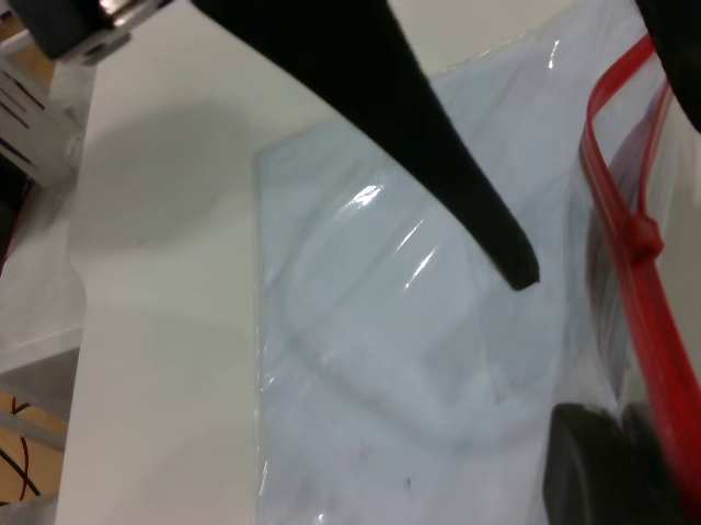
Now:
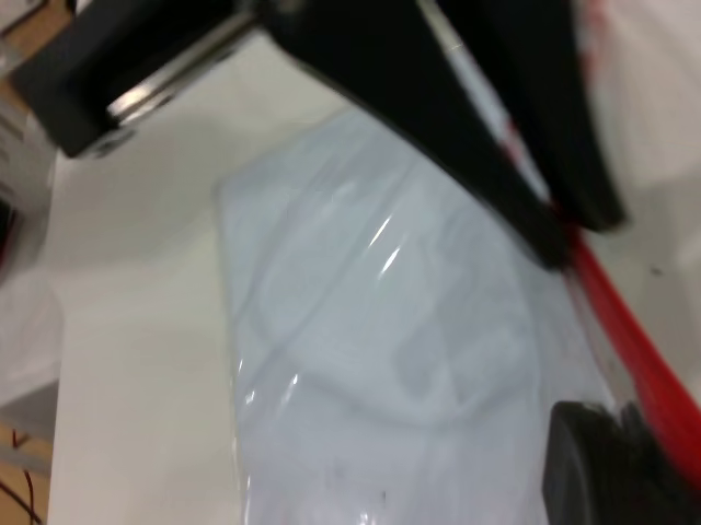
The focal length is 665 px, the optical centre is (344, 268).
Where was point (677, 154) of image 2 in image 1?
out of view
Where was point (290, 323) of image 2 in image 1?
[320, 314]
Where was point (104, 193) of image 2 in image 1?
[132, 166]
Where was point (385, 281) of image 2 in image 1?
[422, 279]
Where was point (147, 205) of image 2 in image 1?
[176, 181]
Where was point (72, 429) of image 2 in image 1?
[89, 406]
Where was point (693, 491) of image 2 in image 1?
on the gripper
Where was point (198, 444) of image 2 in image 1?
[219, 432]
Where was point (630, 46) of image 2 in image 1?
out of view
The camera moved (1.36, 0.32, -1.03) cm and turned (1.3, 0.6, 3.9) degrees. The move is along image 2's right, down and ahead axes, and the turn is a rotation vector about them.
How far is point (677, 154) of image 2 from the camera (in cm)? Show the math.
Match in image 1: out of view, so can't triangulate
Depth by eye ≈ 26.6 cm
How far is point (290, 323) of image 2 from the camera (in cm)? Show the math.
Match in image 1: (320, 314)
Lens distortion: small
Corrected for the turn = (320, 314) rotated by (-1.3, -0.6, -3.9) degrees = (317, 331)
Shift in x = 317 - 290 = 27 px
Pixels from centre = 317 - 344 = -27 px
Depth = (focal length · move right - pixels from centre · move ahead) / shift = (665 · 1.36 - (-27) · (-1.03)) / 27 = (904.4 - 27.81) / 27 = 876.59 / 27 = 32.5 cm
